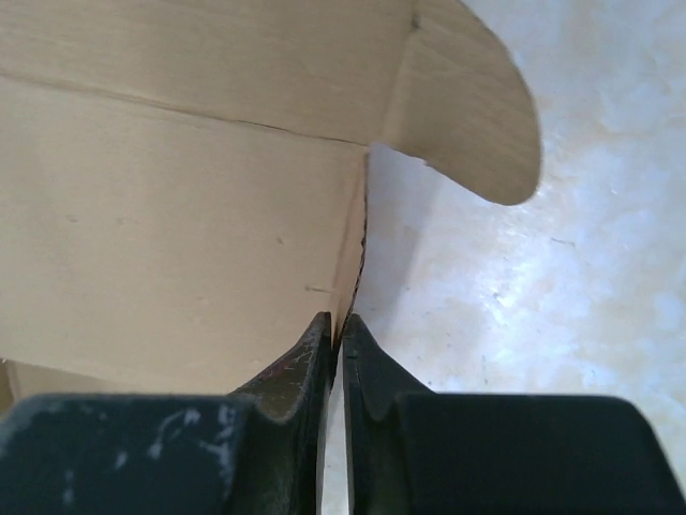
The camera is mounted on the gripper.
How far apart, point to point, are the point at (x=364, y=287) and the point at (x=419, y=323)? (Unit: centimetres) Number only.
4.4
Nearer to camera: the point at (x=364, y=287), or the point at (x=635, y=39)?
point at (x=635, y=39)
Tell me the distance between the camera and the point at (x=542, y=380). (Unit: centimetres) Number only.
27.6
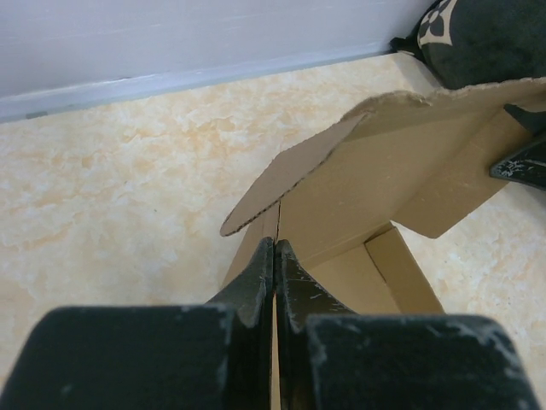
How far apart, point to point, are the point at (x=228, y=241) and the point at (x=154, y=90)? (Unit: centimetres) Number only.
27.1
Nearer to camera: the point at (x=154, y=90), or the point at (x=228, y=241)?
point at (x=228, y=241)
Tell me the distance between the camera and the point at (x=502, y=52). (Unit: centimetres) Number only.
49.4
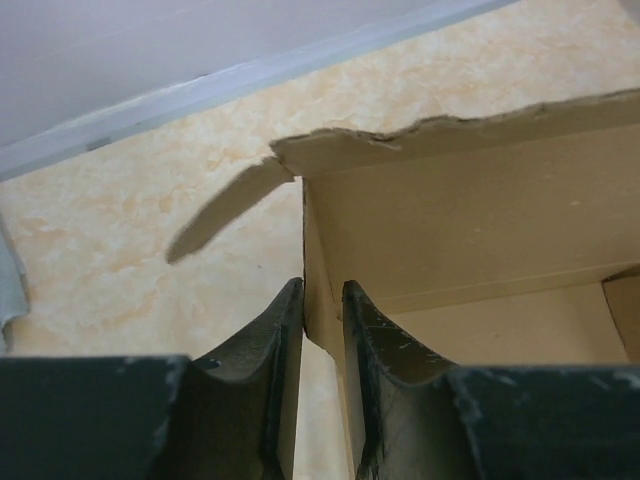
How far apart, point to point, are the point at (x=275, y=352) and the point at (x=435, y=85)? (Unit: centimetres) Number only.
41.8
Nearer to camera: the point at (x=584, y=294), or the point at (x=258, y=454)?
point at (x=258, y=454)
Tell me the distance between the camera and the point at (x=435, y=85). (Unit: centimetres) Number only.
42.9
